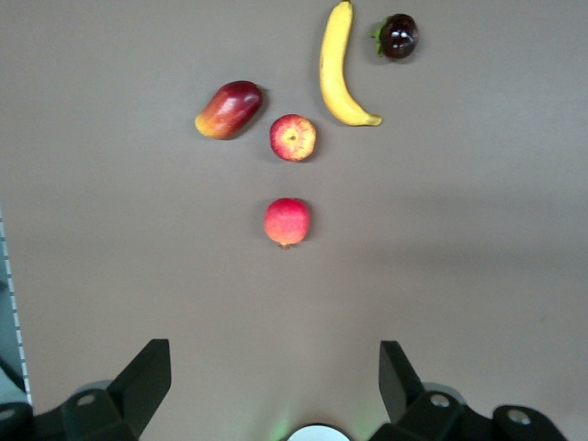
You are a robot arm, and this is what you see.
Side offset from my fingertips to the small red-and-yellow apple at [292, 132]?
3 mm right

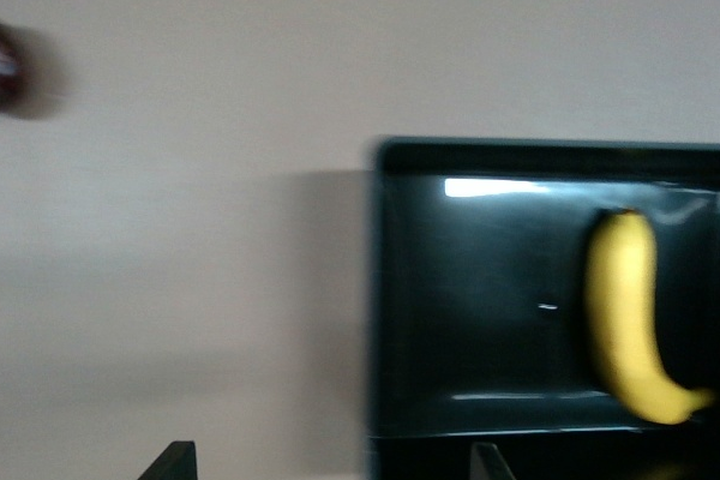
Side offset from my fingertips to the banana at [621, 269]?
206 mm right

